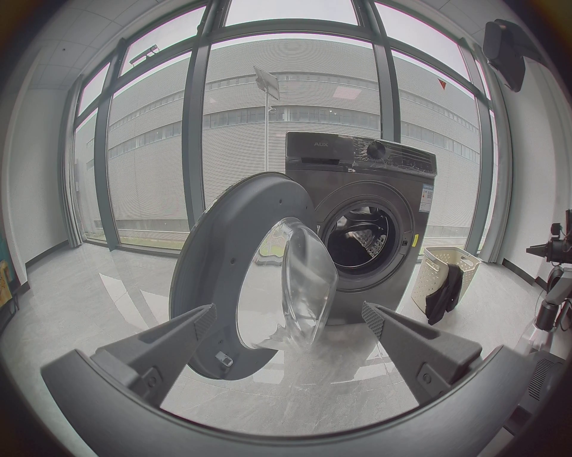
* **measured distance point <156, 239> to the long grey building @ <250, 138>:** 55.0 inches
* **spatial distance point <193, 130> to point <322, 239>:** 46.4 inches
* **the long grey building @ <250, 138> depth value:** 40.2 inches
* **range delta point <156, 239> minus point <322, 239>:** 31.5 inches
* **point <158, 270> z-depth:** 42.8 inches
* **sensor-to-point <340, 206> distance:** 19.9 inches
* **point <239, 267> observed depth:** 7.7 inches
